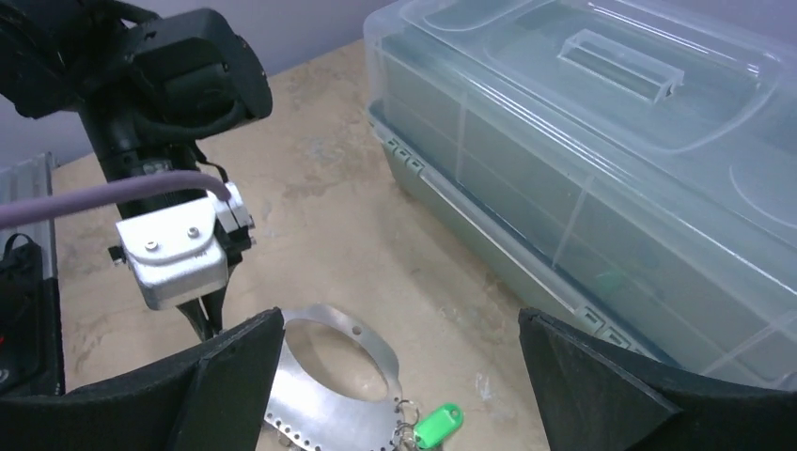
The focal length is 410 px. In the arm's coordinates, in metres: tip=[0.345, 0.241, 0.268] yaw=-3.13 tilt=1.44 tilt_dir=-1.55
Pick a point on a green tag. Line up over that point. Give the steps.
Green tag: pixel (437, 426)
Where the gripper would land: (431, 430)
Gap right in the image ≈ 0.006 m
Gap up in the image ≈ 0.004 m
Image right, in the arm's axes = (cos(yaw), sin(yaw)) = (cos(-3.13), sin(-3.13)) = (-1.000, -0.012)
Image up, in the arm's axes = (-sin(yaw), cos(yaw)) = (0.012, -1.000)
Move = gap right × image right + gap up × image up = 0.006 × (-1.000, -0.012) + 0.004 × (0.012, -1.000) = (-0.006, -0.004) m
Goal = tip + move = (0.345, 0.241) + (-0.006, -0.004) = (0.339, 0.237) m
Length of the move = √((-0.006)² + (-0.004)²) = 0.007 m
Lined up before moving (within 0.02 m)? 0.007 < 0.02, so yes
